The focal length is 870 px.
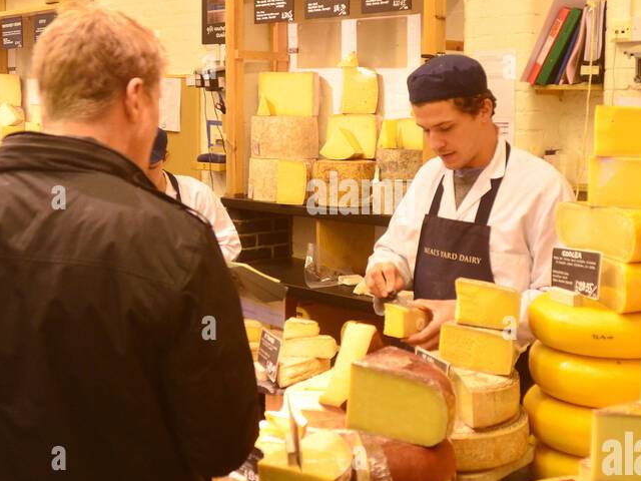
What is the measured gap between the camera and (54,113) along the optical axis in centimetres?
142

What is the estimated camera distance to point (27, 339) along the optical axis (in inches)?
51.5

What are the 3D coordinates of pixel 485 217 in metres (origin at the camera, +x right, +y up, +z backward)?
(0.53, 0.07, -2.79)

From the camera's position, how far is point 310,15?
458 cm

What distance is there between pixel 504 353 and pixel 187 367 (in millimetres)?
693

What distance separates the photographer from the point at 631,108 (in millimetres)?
2129

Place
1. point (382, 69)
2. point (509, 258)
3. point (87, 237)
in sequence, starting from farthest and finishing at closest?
point (382, 69) → point (509, 258) → point (87, 237)

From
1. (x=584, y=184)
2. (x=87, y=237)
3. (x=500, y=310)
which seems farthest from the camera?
(x=584, y=184)

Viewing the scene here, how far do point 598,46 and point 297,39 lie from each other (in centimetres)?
206

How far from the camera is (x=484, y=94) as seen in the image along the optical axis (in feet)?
8.78

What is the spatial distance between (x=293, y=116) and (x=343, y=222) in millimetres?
629

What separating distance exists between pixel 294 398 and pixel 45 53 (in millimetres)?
850

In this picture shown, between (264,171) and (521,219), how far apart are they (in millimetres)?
2281

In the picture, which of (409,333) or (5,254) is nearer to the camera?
(5,254)

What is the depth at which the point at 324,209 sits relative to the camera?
4.43 meters

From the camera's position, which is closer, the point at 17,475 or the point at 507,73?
the point at 17,475

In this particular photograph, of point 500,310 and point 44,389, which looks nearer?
point 44,389

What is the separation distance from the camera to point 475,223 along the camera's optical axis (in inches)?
110

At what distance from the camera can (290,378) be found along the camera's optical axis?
2.17 metres

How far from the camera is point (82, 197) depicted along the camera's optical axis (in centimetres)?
133

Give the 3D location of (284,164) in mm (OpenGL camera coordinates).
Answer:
(-186, 403, -4665)

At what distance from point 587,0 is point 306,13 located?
61.9 inches

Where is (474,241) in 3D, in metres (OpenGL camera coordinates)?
(0.49, 0.00, -2.77)
